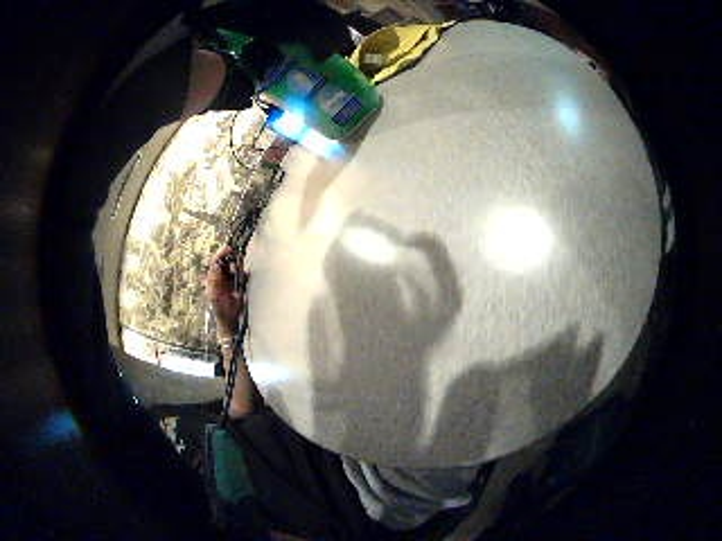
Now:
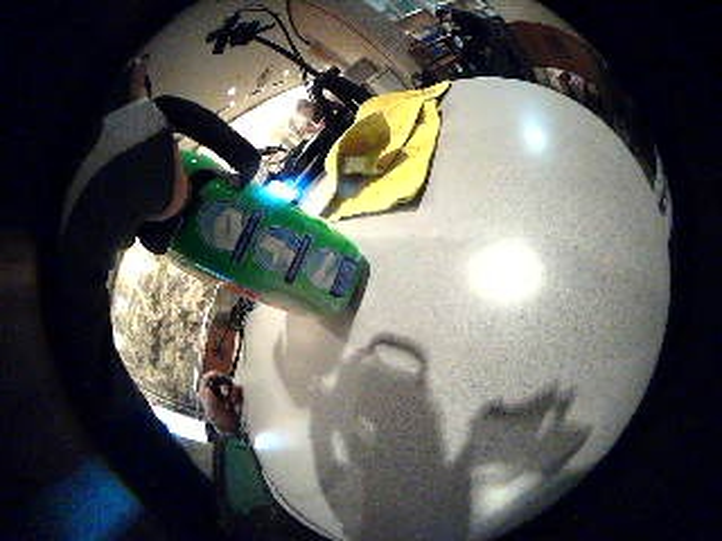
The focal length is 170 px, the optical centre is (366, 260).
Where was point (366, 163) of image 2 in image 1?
[381, 58]
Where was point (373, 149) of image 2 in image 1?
[387, 50]
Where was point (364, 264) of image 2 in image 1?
[374, 97]
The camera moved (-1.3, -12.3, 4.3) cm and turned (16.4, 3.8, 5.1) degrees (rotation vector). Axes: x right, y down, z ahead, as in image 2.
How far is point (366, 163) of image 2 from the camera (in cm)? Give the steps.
In image 1: (381, 58)
Lens distortion: too large to triangulate
Depth ≈ 15.5 cm
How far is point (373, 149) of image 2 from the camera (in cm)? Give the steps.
In image 1: (387, 50)
Lens distortion: too large to triangulate
Depth ≈ 15.3 cm
